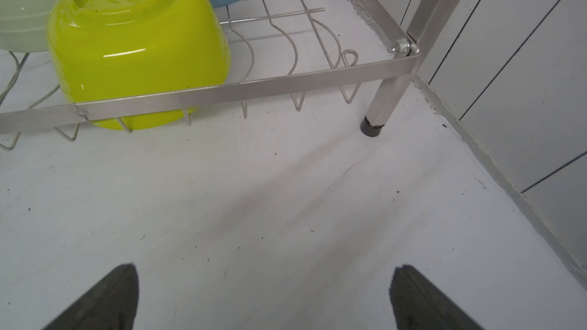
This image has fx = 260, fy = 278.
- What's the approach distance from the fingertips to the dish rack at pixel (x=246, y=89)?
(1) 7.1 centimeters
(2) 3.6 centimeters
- 1
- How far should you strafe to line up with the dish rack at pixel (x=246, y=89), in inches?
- Left 0.5 inches.
